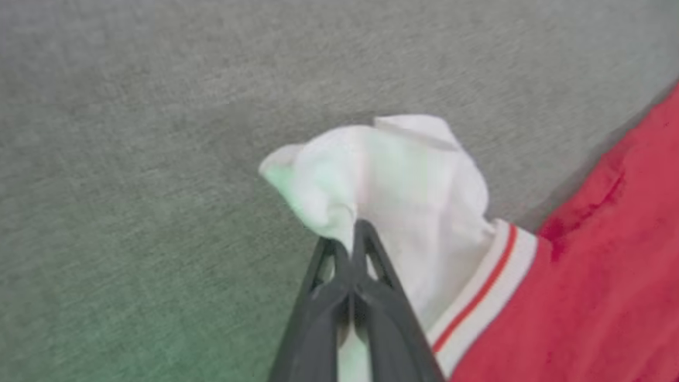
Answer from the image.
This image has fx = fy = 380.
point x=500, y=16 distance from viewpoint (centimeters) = 21
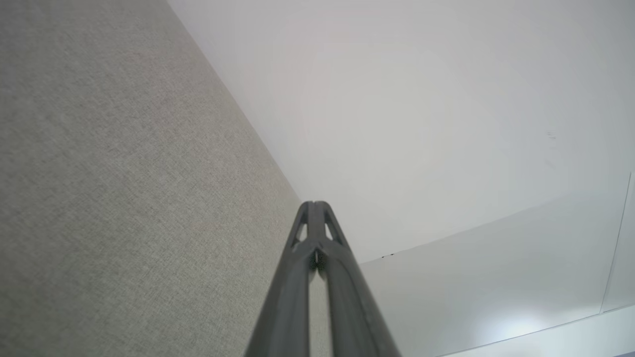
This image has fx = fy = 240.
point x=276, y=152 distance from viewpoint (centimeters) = 69
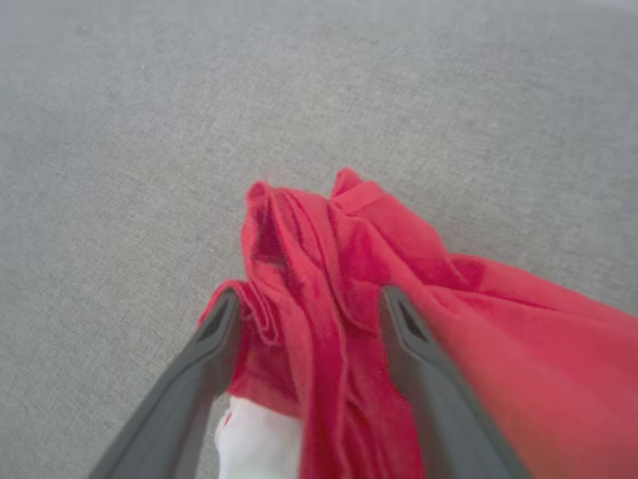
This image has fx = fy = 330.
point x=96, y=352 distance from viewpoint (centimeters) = 17
